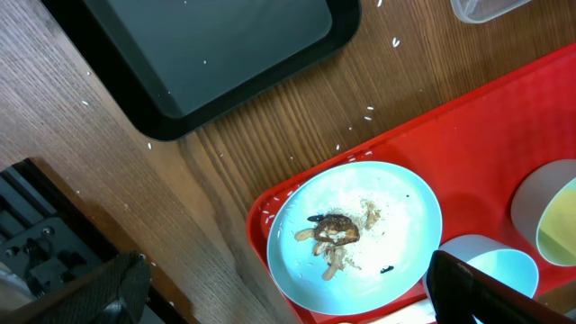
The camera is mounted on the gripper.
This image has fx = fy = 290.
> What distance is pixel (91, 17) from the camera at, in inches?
About 8.7 inches
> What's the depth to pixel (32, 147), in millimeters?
About 251 millimeters
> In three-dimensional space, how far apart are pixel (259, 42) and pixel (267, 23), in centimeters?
About 1.6 centimeters
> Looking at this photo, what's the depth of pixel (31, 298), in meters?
About 0.290 meters
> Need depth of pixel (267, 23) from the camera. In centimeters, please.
About 24.1 centimeters
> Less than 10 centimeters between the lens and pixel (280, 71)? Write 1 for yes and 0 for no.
0
